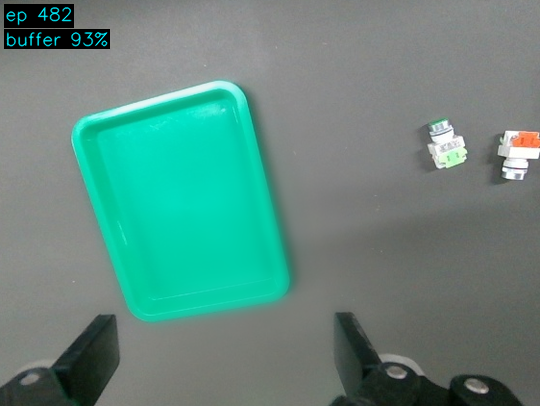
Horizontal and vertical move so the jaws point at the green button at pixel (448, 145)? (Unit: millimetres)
right 268; up 101
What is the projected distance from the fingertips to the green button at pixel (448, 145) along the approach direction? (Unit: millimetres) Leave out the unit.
330
